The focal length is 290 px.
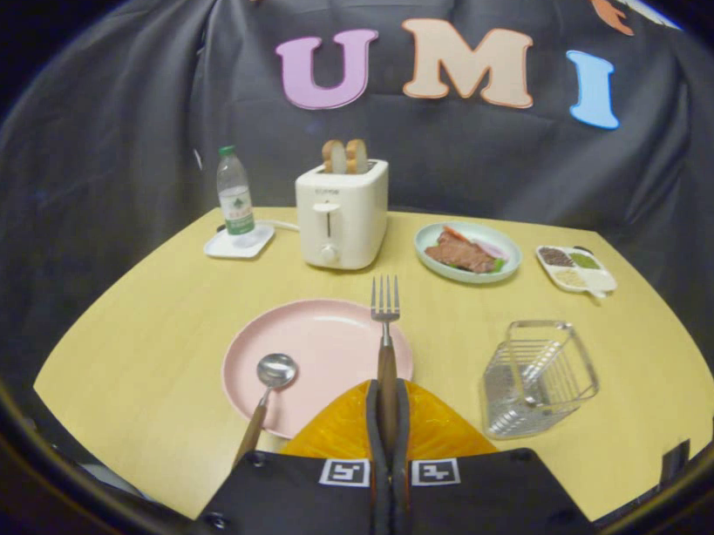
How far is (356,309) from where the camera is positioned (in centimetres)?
37.1

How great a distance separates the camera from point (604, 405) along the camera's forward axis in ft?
0.676

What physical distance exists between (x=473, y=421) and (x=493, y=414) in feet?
0.123

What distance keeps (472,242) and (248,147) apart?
0.726 m

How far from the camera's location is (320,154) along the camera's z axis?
2.486ft

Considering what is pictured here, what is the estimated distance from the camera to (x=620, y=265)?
1.564 ft

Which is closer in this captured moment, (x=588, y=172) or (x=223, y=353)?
(x=223, y=353)

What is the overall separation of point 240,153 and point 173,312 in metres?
0.632

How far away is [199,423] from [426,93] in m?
0.877

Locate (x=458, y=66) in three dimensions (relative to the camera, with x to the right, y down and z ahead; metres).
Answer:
(0.240, -0.609, 0.530)

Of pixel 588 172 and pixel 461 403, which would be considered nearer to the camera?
pixel 461 403

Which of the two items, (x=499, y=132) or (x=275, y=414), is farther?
(x=499, y=132)

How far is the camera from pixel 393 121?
26.24 inches

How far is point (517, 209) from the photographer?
711 mm

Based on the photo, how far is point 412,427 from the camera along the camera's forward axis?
0.299 feet

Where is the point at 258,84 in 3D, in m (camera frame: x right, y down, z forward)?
(-0.319, -0.627, 0.649)

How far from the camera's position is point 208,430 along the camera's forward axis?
0.739 ft

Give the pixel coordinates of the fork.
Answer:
(385, 316)
